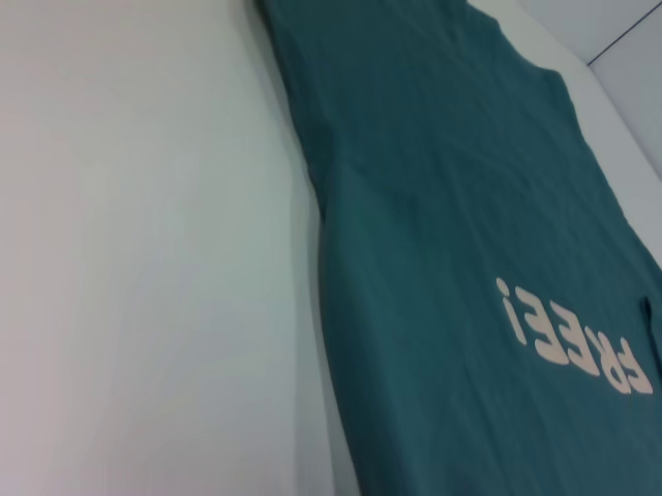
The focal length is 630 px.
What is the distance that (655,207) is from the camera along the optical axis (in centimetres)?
89.8

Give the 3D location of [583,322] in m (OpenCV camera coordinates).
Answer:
(0.187, 0.051, 0.458)

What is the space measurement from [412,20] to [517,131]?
0.500 feet

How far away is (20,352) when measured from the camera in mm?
180

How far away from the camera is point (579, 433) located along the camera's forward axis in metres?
0.358

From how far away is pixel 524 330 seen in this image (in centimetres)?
38.8

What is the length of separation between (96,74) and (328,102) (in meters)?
0.159

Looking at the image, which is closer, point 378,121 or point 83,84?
point 83,84

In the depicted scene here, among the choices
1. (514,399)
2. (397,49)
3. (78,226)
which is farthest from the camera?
(397,49)

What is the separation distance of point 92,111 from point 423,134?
0.272 metres

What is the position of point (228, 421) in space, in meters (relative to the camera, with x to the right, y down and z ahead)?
(-0.032, 0.057, 0.213)

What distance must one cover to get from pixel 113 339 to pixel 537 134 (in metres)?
0.579

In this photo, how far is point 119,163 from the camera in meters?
0.247

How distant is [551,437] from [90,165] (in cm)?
26.3

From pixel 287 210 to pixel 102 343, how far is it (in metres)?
0.127

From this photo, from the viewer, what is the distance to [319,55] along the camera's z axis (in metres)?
0.423

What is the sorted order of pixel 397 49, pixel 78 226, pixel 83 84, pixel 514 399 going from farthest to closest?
pixel 397 49
pixel 514 399
pixel 83 84
pixel 78 226

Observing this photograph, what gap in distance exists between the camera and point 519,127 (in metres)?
0.650

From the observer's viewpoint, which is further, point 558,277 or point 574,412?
point 558,277

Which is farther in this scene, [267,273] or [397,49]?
[397,49]

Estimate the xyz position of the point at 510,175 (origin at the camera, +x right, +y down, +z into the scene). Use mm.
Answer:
(160, -66, 545)

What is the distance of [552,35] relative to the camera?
116.2 centimetres

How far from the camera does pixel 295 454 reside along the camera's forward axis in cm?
22.4
